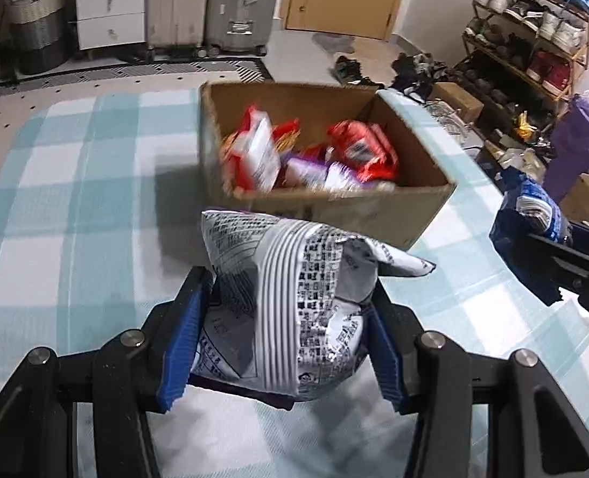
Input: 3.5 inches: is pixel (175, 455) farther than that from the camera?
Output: Yes
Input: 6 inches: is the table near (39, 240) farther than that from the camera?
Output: Yes
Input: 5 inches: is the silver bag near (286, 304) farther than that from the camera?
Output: No
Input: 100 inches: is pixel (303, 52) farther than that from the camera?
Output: No
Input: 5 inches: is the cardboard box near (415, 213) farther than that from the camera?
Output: Yes
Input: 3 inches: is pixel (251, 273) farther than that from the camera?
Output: Yes
